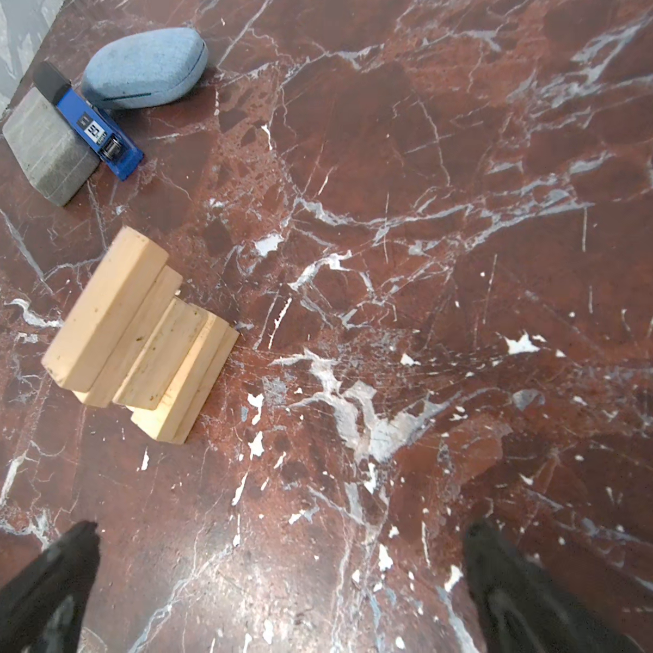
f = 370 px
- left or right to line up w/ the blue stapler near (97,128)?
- left
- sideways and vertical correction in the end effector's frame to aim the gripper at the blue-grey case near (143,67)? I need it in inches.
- 4.5 inches left, 5.3 inches up
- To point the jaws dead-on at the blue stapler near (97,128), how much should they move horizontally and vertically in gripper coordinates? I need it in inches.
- 6.2 inches left, 3.5 inches up
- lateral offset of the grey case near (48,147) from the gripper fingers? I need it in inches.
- 8.8 inches left
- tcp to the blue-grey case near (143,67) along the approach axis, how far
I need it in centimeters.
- 33.4 centimeters
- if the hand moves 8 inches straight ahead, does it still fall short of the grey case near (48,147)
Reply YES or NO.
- YES
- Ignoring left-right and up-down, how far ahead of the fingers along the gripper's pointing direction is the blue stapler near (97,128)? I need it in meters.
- 0.313 meters
